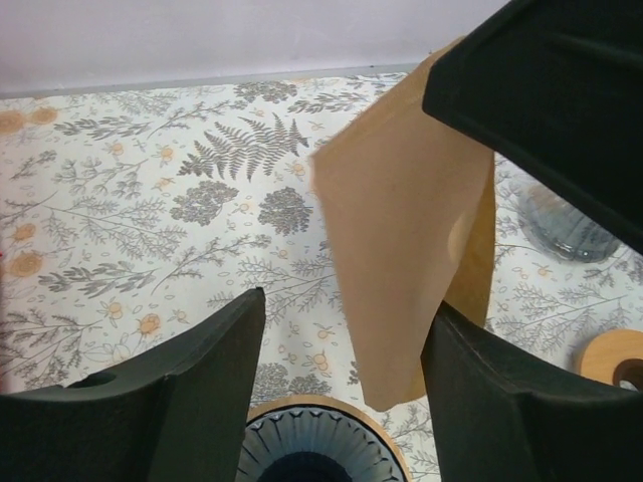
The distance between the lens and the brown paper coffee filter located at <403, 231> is 13.6 centimetres.
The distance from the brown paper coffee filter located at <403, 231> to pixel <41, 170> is 50.1 centimetres.
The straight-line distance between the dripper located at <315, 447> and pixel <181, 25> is 50.1 centimetres.
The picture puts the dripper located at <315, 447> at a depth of 22.4 centimetres.
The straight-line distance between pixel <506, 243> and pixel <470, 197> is 39.8 centimetres.
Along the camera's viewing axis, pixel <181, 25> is 52.6 centimetres out.
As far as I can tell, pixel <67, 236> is 46.0 centimetres from the camera.
